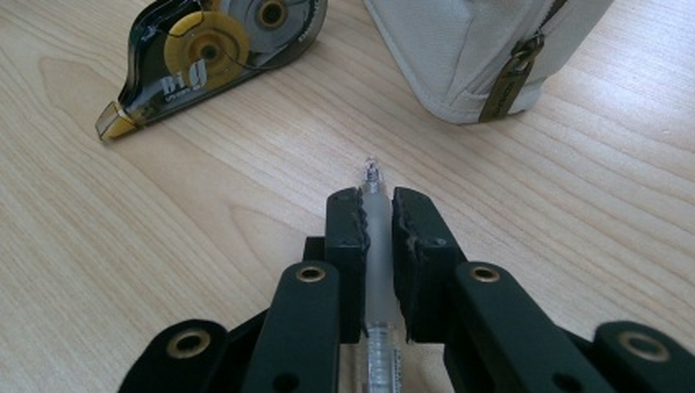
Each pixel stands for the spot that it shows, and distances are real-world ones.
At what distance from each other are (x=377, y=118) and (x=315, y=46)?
0.049 metres

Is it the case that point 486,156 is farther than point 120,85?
No

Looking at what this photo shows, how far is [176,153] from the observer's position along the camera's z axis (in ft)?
0.440

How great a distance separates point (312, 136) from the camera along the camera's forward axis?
13.5 centimetres

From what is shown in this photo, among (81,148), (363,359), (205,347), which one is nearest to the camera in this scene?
(205,347)

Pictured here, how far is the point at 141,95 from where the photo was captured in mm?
129

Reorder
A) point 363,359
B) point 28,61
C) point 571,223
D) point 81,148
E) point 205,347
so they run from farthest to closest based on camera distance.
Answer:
1. point 28,61
2. point 81,148
3. point 571,223
4. point 363,359
5. point 205,347

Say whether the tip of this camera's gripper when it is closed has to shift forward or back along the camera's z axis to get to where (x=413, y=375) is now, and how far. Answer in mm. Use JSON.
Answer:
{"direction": "back", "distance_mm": 23}

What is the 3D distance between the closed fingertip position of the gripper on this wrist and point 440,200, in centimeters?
2.5

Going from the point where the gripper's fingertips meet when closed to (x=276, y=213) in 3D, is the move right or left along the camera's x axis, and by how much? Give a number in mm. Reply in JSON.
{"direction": "left", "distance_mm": 33}

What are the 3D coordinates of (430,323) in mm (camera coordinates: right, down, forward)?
(18, 27, 75)

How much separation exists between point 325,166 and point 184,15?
2.69 inches

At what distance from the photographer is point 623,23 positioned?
155mm

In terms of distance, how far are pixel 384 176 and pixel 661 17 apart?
146 millimetres

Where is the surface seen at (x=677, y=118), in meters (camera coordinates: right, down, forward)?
(0.122, -0.029, 0.130)

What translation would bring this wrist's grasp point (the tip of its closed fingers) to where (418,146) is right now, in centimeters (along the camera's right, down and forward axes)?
(1.8, -2.7, 1.8)

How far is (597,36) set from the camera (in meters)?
0.152

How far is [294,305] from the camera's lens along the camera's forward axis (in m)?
0.062

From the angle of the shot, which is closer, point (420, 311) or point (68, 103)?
point (420, 311)

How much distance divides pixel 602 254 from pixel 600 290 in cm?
1.2

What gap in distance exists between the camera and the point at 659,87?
0.137 meters

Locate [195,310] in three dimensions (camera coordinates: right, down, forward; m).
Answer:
(-0.045, 0.034, 0.107)

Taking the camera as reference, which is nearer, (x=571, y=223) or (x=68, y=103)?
(x=571, y=223)

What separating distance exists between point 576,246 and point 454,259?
0.061 m

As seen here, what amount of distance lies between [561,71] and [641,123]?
0.035 meters

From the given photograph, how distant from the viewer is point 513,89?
0.366 ft

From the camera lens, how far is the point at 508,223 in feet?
0.376
